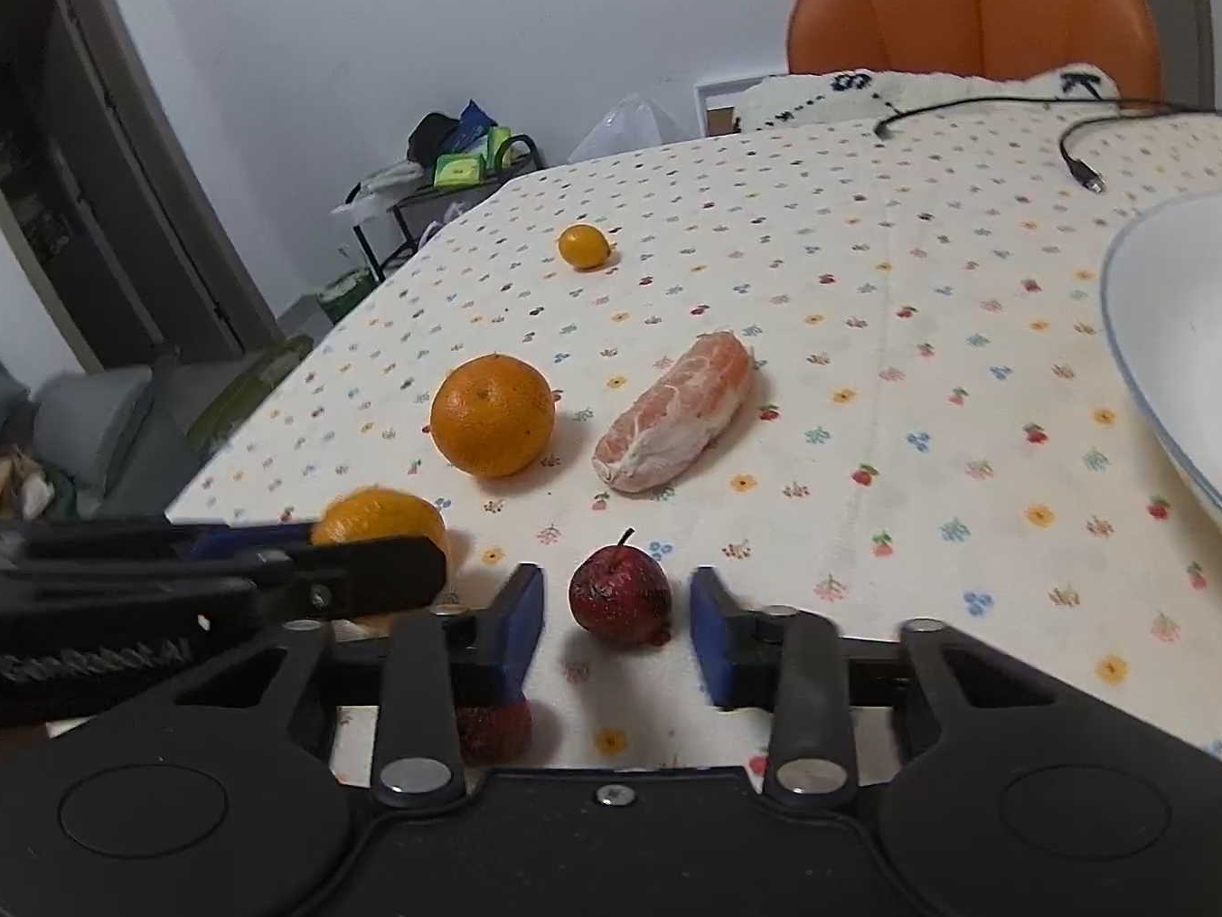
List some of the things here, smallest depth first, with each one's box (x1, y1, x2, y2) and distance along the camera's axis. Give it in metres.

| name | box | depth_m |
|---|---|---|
| small orange fruit | [430, 354, 555, 477] | 0.218 |
| small orange fruit | [558, 223, 611, 269] | 0.344 |
| white patterned cloth | [734, 63, 1119, 133] | 0.733 |
| gray sofa cushion | [31, 366, 153, 496] | 1.228 |
| clear plastic bag | [569, 94, 684, 163] | 1.490 |
| clear plastic bag | [330, 162, 424, 229] | 1.872 |
| black side table | [353, 135, 546, 282] | 2.042 |

